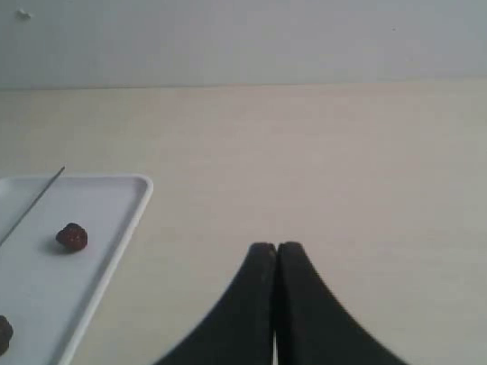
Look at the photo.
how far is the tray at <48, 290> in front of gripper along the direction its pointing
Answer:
20.5 centimeters
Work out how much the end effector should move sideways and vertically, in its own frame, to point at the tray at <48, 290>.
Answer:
left by 18.4 centimeters and down by 16.0 centimeters
